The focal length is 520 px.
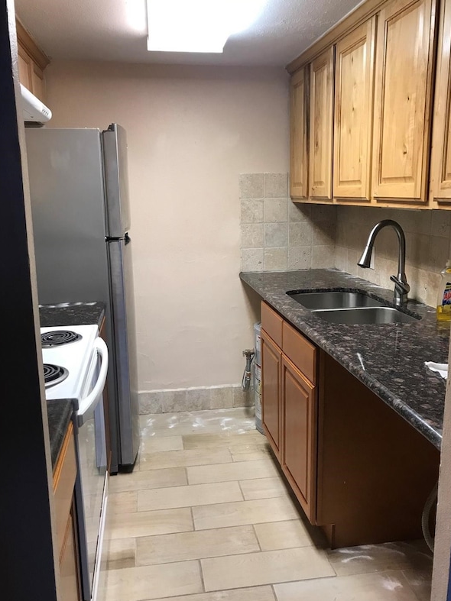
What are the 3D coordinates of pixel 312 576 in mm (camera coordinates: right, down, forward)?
(332, 1059, 1997)

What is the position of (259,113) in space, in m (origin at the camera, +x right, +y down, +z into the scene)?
(0.21, -1.18, 3.29)

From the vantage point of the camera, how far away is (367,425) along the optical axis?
2.09 metres

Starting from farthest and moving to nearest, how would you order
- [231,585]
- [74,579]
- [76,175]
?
[76,175]
[231,585]
[74,579]

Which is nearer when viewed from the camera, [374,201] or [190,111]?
[374,201]

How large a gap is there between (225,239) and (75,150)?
1.23 meters

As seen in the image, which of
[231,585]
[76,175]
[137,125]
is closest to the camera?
[231,585]

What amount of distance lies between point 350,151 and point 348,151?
0.07 feet

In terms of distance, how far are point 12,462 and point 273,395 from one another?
6.54ft

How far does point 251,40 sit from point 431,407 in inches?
84.8

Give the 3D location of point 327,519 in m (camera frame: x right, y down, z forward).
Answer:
(0.42, 0.89, 2.12)

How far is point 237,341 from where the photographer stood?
356 cm

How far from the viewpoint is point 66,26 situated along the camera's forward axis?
244 centimetres

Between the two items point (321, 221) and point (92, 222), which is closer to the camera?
point (92, 222)

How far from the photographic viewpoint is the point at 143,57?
2975mm

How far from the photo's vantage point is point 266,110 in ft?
10.8

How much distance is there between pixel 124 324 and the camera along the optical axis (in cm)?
264

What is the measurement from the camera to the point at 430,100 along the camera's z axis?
179cm

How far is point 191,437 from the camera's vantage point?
3186 mm

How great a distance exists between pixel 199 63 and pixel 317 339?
205 centimetres

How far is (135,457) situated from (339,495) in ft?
4.03

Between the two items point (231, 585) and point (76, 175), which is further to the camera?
point (76, 175)

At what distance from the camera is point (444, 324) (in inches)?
79.9
